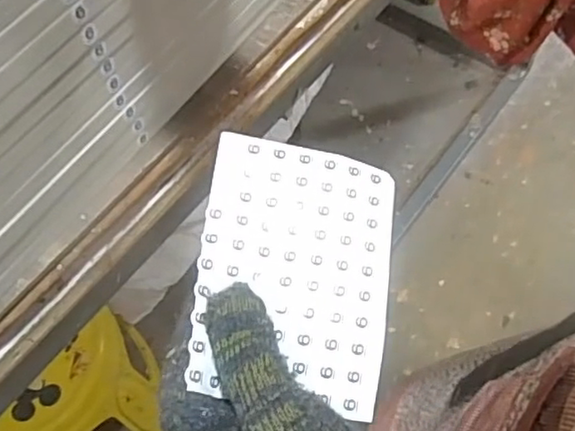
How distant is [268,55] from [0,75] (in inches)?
7.81

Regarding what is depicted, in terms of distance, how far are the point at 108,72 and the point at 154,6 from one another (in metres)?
0.04

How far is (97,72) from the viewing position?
31.5 cm

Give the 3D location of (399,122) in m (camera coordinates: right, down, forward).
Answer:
(0.264, -0.212, 1.457)

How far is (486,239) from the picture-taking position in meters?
1.28

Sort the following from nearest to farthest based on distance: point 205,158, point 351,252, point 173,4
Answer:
point 351,252
point 173,4
point 205,158

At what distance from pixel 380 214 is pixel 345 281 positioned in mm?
40

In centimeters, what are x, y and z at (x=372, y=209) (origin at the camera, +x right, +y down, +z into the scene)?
(4.0, -0.2, 28.6)

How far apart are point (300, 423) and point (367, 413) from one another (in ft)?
0.16

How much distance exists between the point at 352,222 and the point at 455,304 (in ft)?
3.30

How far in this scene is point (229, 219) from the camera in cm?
27.0

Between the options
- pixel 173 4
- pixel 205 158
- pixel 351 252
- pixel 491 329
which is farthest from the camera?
pixel 491 329

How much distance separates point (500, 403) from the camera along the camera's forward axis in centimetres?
41.5

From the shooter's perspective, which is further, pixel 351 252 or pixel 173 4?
pixel 173 4

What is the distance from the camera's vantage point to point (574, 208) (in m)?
1.32

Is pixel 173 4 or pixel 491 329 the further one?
pixel 491 329

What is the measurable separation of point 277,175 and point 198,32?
141 mm

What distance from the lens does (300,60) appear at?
46.2 cm

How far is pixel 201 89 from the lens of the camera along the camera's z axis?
0.40 metres

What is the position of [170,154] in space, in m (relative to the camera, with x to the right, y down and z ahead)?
(-0.071, -0.036, 0.383)

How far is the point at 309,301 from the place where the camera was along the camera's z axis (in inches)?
10.34

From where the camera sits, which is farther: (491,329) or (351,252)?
(491,329)

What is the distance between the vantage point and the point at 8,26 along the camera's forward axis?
0.841 feet
